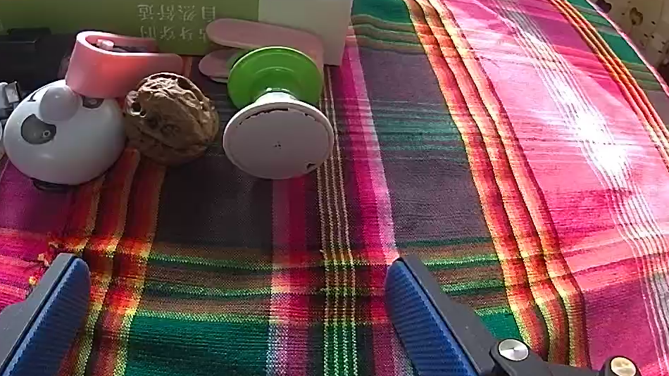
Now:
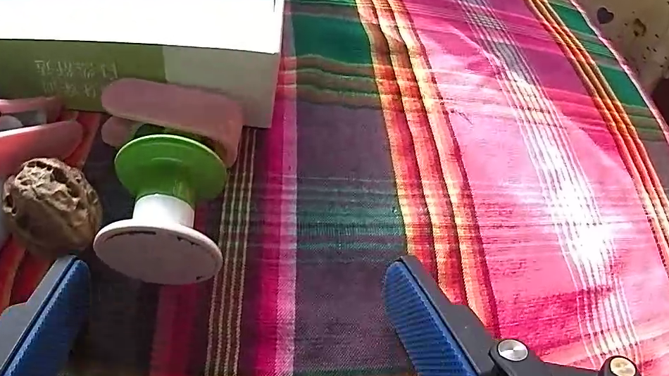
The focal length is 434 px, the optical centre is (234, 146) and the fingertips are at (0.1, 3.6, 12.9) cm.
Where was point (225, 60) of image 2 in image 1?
[313, 1]
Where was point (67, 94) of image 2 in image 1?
[163, 38]
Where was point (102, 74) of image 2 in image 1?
[201, 16]
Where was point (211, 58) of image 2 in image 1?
[300, 0]
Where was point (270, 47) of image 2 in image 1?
out of view
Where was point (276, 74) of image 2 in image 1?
[348, 20]
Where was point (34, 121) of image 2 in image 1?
[141, 53]
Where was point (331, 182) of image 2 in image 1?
[396, 104]
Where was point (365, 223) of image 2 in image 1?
[430, 132]
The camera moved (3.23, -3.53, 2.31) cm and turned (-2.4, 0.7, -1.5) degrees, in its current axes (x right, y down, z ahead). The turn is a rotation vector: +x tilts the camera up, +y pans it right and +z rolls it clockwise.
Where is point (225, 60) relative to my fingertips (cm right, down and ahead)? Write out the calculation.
Match in image 1: (313, 1)
Lens distortion: small
Corrected for the turn = (313, 1) rotated by (2.4, -0.7, 1.5) degrees = (313, -17)
Disparity in x = 313 - 225 = 88 px
Pixels from centre = 313 - 234 = 79 px
Depth = (focal length * move right - pixels from centre * move ahead) / disparity = (434 * 3.23 - 79 * 2.31) / 88 = (1401.82 - 182.49) / 88 = 1219.33 / 88 = 13.9 cm
Right of the camera = (x - centre x) * depth / focal length = (225 - 234) * 13.9 / 434 = -0.3 cm
Down from the camera = (y - centre y) * depth / focal length = (60 - 146) * 13.9 / 434 = -2.8 cm
Offset = (right, down, depth) - fingertips = (-0.3, -2.8, 13.9) - (0.1, 3.6, 12.9) = (-0.4, -6.4, 1.0) cm
Between the fingers? no
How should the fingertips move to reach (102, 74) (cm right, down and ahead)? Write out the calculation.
Match in image 1: (201, 16)
Lens distortion: small
Corrected for the turn = (201, 16) rotated by (2.4, -0.7, 1.5) degrees = (199, -5)
Disparity in x = 199 - 102 = 97 px
Pixels from centre = 199 - 234 = -35 px
Depth = (focal length * move right - pixels from centre * move ahead) / disparity = (434 * 3.23 - (-35) * 2.31) / 97 = (1401.82 - (-80.85)) / 97 = 1482.67 / 97 = 15.3 cm
Right of the camera ~ -4.9 cm
Down from the camera ~ -2.6 cm
Offset = (right, down, depth) - fingertips = (-4.9, -2.6, 15.3) - (0.1, 3.6, 12.9) = (-5.0, -6.2, 2.4) cm
Between the fingers? no
